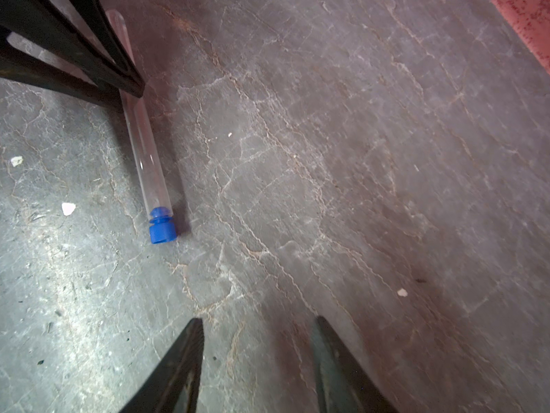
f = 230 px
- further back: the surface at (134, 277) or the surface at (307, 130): the surface at (307, 130)
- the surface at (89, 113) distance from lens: 16 centimetres
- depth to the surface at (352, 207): 19 centimetres
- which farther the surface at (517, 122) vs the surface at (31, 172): the surface at (517, 122)
